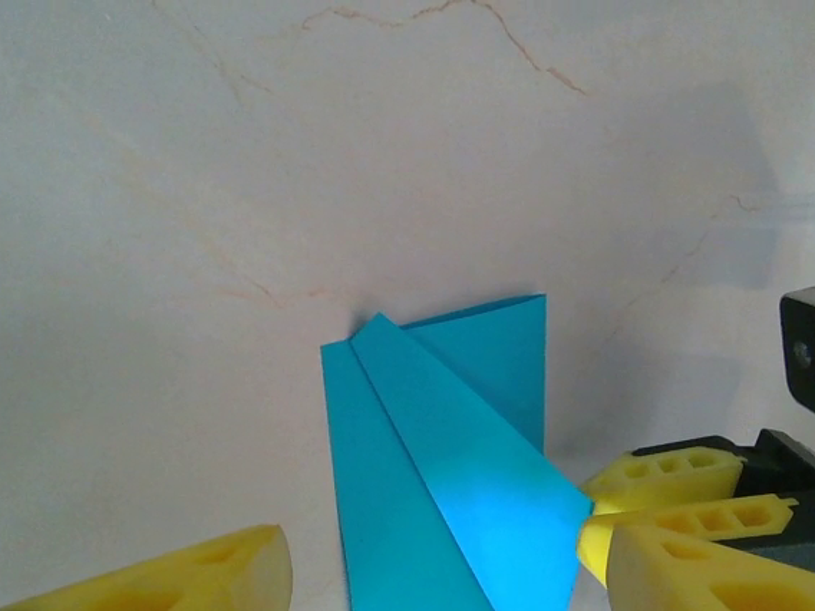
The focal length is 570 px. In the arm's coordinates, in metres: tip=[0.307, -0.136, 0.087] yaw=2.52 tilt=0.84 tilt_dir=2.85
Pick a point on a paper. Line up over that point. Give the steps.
Paper: pixel (461, 522)
Spot straight below the gripper: (239, 444)
Offset right in the image: about 0.071 m
Offset up in the image: about -0.046 m
Image right, in the arm's axes = (cos(yaw), sin(yaw)) = (cos(2.52), sin(2.52)) = (-0.813, 0.582)
Image up, in the arm's axes = (-sin(yaw), cos(yaw)) = (-0.582, -0.813)
Move = offset right * image right + offset up * image up = 0.071 * (-0.813, 0.582) + (-0.046) * (-0.582, -0.813) = (-0.031, 0.079) m
New position = tip + move = (0.307, -0.136) + (-0.031, 0.079) = (0.276, -0.057) m
Distance to move = sqrt((-0.031)^2 + 0.079^2) = 0.085 m
Lined up already (within 0.02 m)? 0.085 >= 0.02, so no
